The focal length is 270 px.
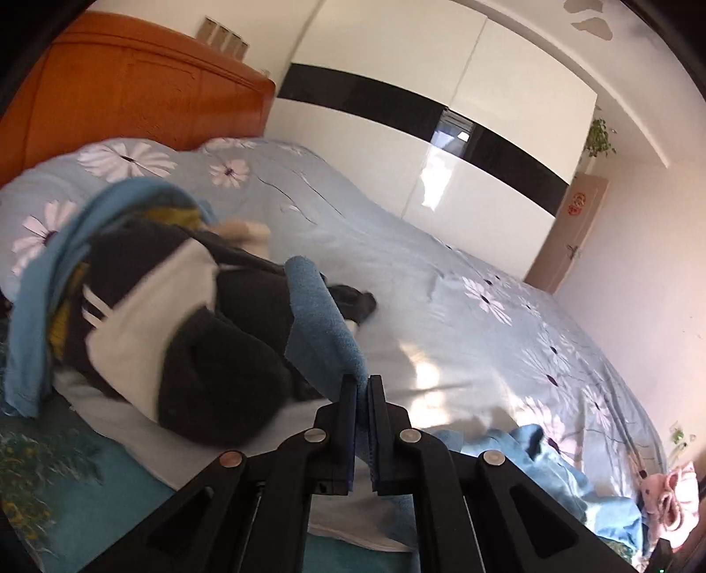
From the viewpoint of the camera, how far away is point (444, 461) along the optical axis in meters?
0.060

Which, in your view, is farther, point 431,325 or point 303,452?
point 431,325

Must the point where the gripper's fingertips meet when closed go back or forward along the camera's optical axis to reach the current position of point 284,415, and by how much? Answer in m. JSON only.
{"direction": "forward", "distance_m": 0.077}

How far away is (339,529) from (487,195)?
165.2 cm

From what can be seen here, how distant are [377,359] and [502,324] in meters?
0.339

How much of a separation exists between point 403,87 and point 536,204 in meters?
1.085

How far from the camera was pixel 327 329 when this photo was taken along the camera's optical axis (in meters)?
0.119

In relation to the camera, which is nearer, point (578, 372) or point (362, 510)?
point (362, 510)

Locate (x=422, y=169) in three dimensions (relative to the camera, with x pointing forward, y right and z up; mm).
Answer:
(1287, 347, 752)

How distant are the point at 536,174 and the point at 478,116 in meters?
0.516

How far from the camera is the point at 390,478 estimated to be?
0.061 meters

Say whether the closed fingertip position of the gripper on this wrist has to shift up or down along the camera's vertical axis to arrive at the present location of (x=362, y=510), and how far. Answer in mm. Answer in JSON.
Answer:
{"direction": "down", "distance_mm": 120}

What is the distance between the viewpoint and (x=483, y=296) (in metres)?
0.557

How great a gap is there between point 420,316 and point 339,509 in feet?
0.972

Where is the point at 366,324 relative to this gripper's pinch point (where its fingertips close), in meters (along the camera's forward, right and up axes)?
(0.214, 0.012, 0.016)

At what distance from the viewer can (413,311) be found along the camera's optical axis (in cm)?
40.7

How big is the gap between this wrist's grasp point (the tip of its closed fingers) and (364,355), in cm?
17.3

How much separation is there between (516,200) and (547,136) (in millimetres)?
520

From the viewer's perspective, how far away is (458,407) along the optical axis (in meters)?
0.288

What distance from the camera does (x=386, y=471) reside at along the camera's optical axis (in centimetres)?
6.3

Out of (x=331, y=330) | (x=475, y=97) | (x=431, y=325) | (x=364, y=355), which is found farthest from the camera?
(x=475, y=97)

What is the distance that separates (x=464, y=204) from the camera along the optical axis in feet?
4.619

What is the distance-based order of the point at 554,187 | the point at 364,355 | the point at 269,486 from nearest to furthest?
the point at 269,486 → the point at 364,355 → the point at 554,187

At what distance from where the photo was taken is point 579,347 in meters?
0.609

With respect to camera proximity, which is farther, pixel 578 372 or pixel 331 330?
pixel 578 372

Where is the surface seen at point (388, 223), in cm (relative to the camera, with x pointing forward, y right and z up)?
(65.8, 7.9, 21.8)

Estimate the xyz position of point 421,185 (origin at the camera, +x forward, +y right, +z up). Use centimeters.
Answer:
(132.9, 34.7, 67.0)
